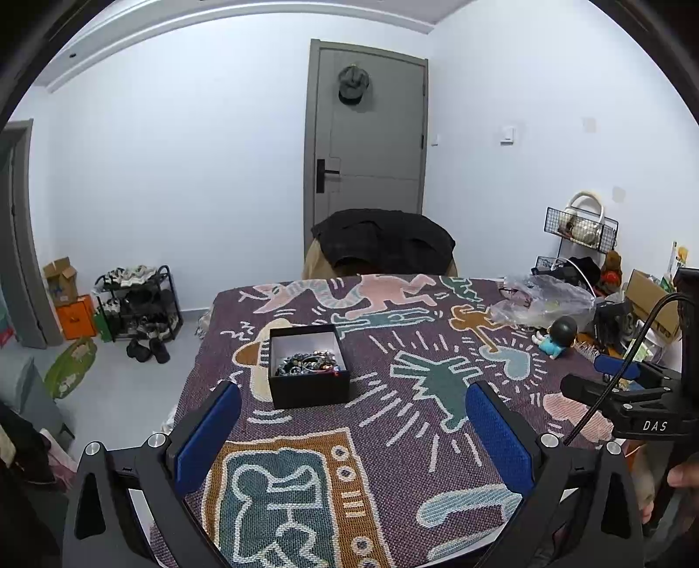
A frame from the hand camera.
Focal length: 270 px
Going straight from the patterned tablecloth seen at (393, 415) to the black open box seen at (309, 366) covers 14.0 centimetres.
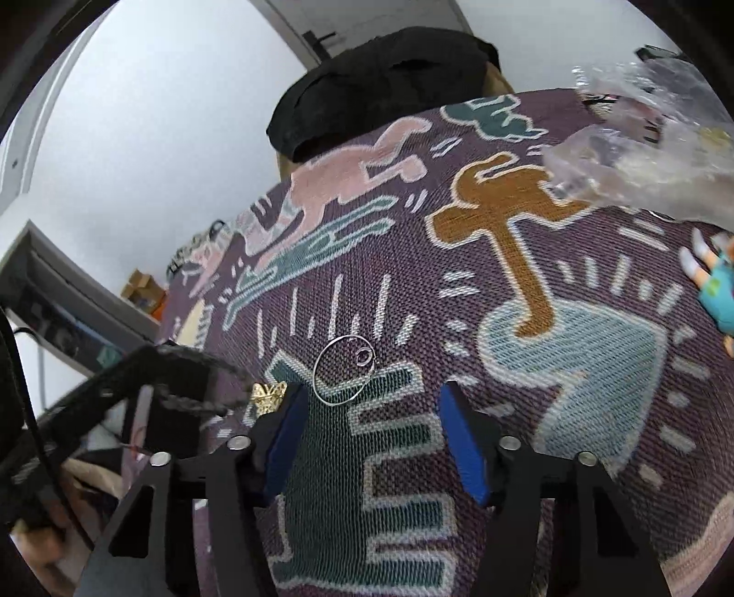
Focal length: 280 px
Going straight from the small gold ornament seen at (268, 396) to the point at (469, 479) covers 17.3 centimetres.
